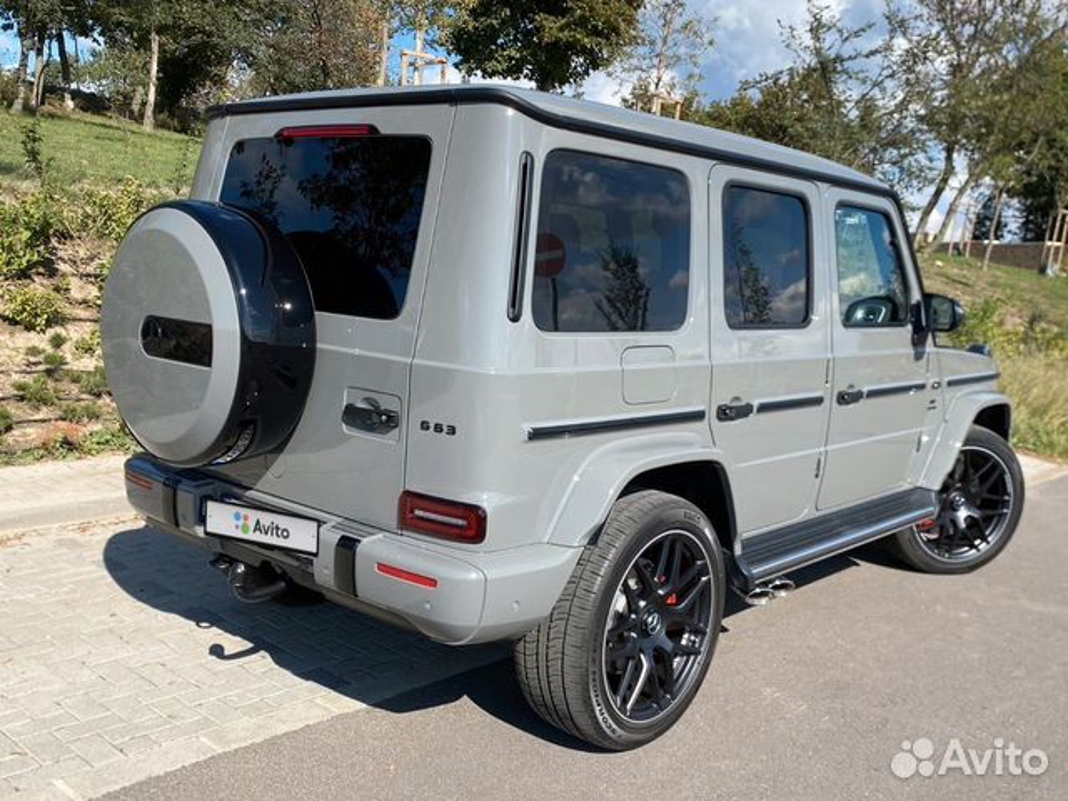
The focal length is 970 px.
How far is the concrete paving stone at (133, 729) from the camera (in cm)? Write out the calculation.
Edge pixels: (103, 731), (172, 726)
True size ≈ 22.8 cm
Size in the image = √((172 - 103)² + (731 - 726)²) = 69 px
Distance from the camera = focal length × true size / size in the image = 970 × 22.8 / 69 = 320.5 cm
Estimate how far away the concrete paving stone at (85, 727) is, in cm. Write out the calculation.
Edge pixels: (58, 736), (124, 727)
True size ≈ 22.0 cm
Size in the image = √((124 - 58)² + (736 - 727)²) = 67 px
Distance from the camera = focal length × true size / size in the image = 970 × 22.0 / 67 = 318.5 cm
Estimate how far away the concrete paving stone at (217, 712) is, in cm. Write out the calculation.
Edge pixels: (199, 712), (240, 705)
True size ≈ 14.5 cm
Size in the image = √((240 - 199)² + (712 - 705)²) = 42 px
Distance from the camera = focal length × true size / size in the image = 970 × 14.5 / 42 = 334.9 cm
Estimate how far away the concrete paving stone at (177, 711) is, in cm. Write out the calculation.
Edge pixels: (152, 708), (196, 708)
True size ≈ 15.3 cm
Size in the image = 196 - 152 = 44 px
Distance from the camera = focal length × true size / size in the image = 970 × 15.3 / 44 = 337.3 cm
